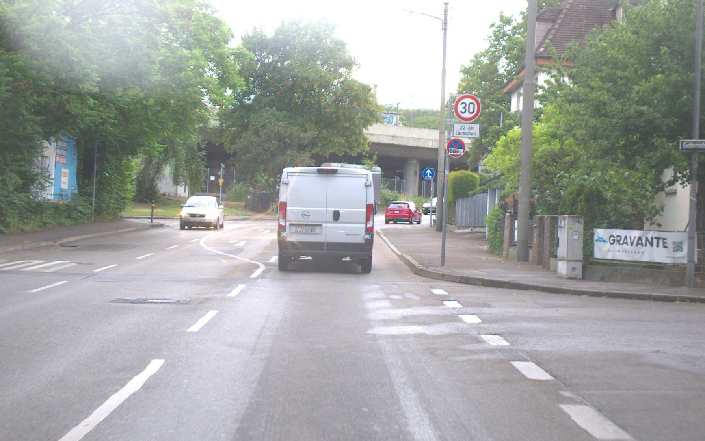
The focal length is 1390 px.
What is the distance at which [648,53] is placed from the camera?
84.4 ft

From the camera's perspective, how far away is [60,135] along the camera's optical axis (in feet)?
149

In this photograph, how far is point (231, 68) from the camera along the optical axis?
54.5m

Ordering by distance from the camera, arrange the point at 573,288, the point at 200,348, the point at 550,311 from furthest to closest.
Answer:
1. the point at 573,288
2. the point at 550,311
3. the point at 200,348

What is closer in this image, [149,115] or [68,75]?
[68,75]

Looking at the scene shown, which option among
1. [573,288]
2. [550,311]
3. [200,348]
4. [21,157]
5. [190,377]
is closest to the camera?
[190,377]

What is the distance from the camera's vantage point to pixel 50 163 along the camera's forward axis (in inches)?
1764

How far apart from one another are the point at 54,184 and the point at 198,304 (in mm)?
24570

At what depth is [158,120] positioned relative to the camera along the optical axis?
170 ft

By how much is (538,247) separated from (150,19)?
1905 cm

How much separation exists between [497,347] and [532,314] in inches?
193

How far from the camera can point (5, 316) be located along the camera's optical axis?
17.8 meters

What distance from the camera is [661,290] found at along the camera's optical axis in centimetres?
2482

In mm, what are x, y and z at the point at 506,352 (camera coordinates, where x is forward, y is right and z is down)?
(14775, 1631, 1390)

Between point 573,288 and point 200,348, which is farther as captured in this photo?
point 573,288

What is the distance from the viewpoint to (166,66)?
47510 mm

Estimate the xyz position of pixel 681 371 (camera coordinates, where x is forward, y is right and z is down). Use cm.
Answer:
(1311, 310, 141)

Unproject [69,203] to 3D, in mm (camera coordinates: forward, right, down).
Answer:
(49153, -10004, -580)

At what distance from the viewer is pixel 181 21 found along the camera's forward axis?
143 feet

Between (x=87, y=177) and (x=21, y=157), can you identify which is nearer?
(x=21, y=157)

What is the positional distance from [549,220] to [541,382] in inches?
810

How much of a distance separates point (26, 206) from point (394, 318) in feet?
86.4

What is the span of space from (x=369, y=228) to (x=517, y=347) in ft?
42.9
